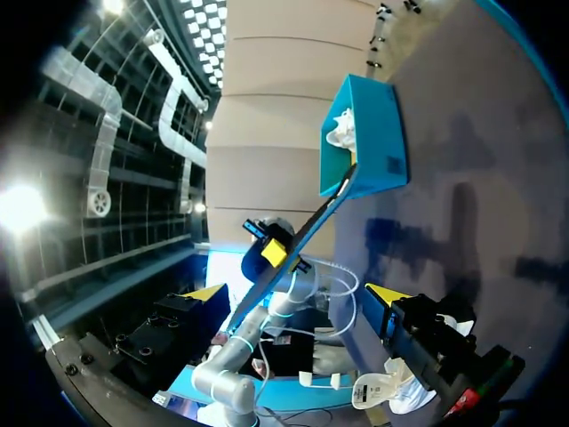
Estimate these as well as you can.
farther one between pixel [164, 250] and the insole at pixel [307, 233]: pixel [164, 250]
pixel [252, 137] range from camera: 1.74 metres
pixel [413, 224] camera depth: 0.36 metres
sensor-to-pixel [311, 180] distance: 1.92 metres
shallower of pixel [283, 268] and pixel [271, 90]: pixel [283, 268]
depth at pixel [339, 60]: 1.62 metres
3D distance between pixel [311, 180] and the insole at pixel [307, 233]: 1.78 metres
